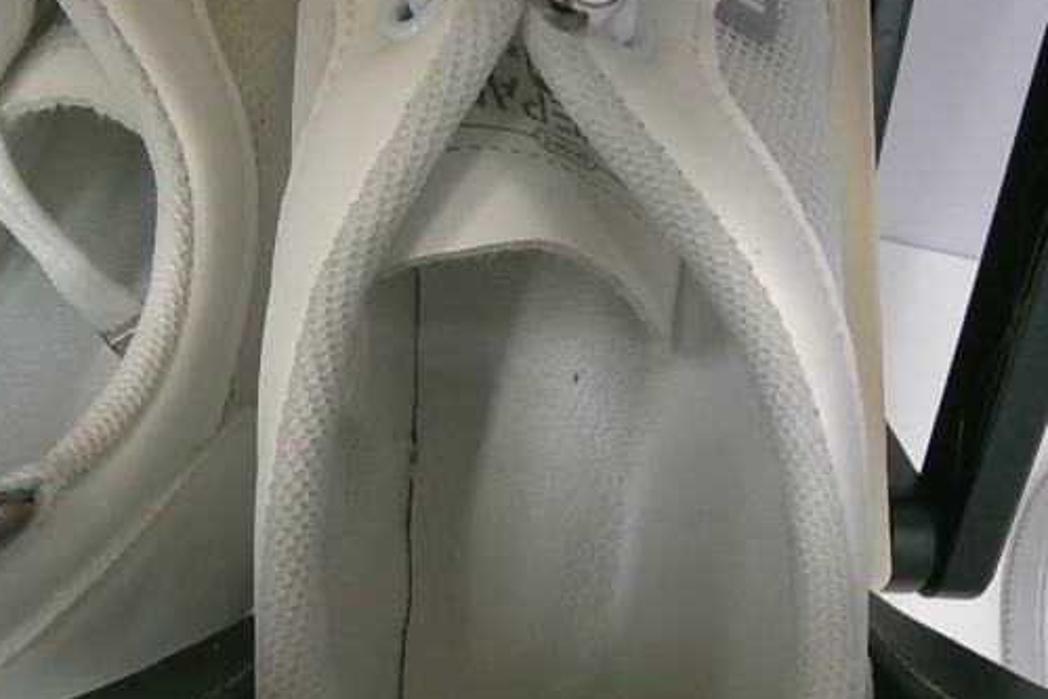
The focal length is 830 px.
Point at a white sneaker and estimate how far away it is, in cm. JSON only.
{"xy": [561, 555], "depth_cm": 11.1}
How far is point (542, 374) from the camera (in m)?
0.114
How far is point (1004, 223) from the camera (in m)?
0.161
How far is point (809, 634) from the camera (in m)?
0.079
